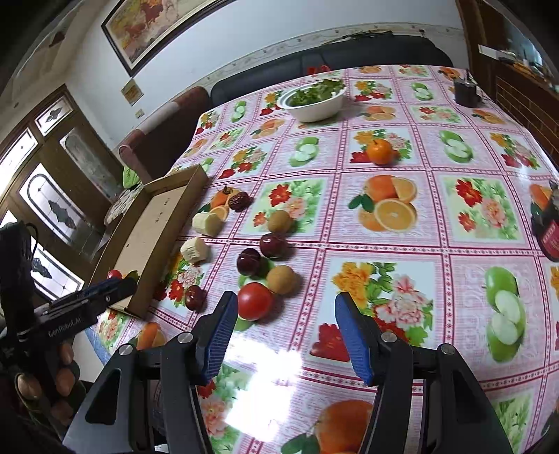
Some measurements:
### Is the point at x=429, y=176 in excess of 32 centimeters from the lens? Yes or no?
No.

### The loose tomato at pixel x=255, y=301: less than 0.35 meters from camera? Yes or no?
Yes.

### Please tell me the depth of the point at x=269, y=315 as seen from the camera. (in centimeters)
About 19.1 centimeters.

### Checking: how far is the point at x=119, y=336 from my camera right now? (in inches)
About 9.2 inches.

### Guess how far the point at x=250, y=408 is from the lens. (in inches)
About 5.4 inches.

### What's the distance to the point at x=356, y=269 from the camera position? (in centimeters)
About 18.7 centimeters.

